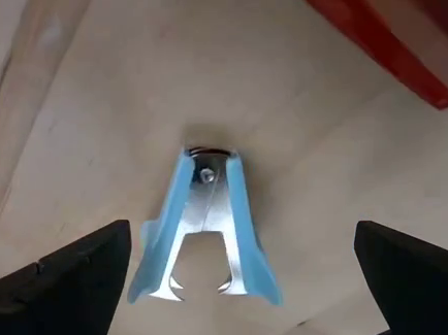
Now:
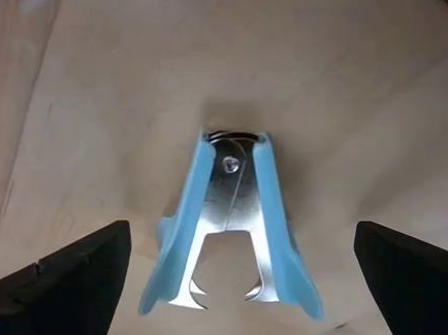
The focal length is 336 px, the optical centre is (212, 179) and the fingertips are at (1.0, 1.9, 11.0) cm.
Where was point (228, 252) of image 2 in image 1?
[204, 250]
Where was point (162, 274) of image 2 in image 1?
[147, 269]
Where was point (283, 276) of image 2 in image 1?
[250, 272]
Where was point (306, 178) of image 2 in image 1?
[270, 188]
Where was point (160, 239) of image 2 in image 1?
[145, 239]
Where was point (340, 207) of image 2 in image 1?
[300, 212]
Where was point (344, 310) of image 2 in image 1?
[304, 307]
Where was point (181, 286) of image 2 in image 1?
[162, 280]
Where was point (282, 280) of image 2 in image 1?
[249, 276]
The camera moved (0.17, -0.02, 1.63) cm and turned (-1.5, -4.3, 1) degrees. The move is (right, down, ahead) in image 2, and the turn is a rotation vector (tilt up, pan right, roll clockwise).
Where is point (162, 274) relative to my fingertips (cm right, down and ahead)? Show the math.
Match in image 1: (147, 269)
Lens distortion: small
With the camera's turn undone = (147, 269) rotated by (1.5, 4.3, -1) degrees = (175, 260)
Parallax in y = 260 − 274 = -14 px
Pixels from centre = 260 − 179 = 81 px
Depth = (focal length × move down − pixels from centre × move ahead) ÷ parallax = (336 × (-0.02) − 81 × 1.63) ÷ (-14) = (-6.72 − 132.03) ÷ (-14) = -138.75 ÷ (-14) = 9.9 cm
Right of the camera = (x − centre x) × depth ÷ focal length = (162 − 212) × 9.9 ÷ 336 = -1.5 cm
Down from the camera = (y − centre y) × depth ÷ focal length = (274 − 179) × 9.9 ÷ 336 = 2.8 cm
Offset = (right, down, depth) − fingertips = (-1.5, 2.8, 9.9) − (1.0, 1.9, 11.0) = (-2.5, 0.9, -1.1) cm
Would the fingertips close on that exact spot? maybe
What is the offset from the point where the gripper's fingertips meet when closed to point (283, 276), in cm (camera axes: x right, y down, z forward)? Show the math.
Match in image 1: (250, 272)
Lens distortion: small, but there's too little parallax to triangulate reliably
Estimated depth ≈ 9.1 cm
Right of the camera = (x − centre x) × depth ÷ focal length = (283 − 212) × 9.1 ÷ 336 = 1.9 cm
Down from the camera = (y − centre y) × depth ÷ focal length = (276 − 179) × 9.1 ÷ 336 = 2.6 cm
Offset = (right, down, depth) − fingertips = (1.9, 2.6, 9.1) − (1.0, 1.9, 11.0) = (0.9, 0.7, -1.9) cm
Would the fingertips close on that exact spot? yes
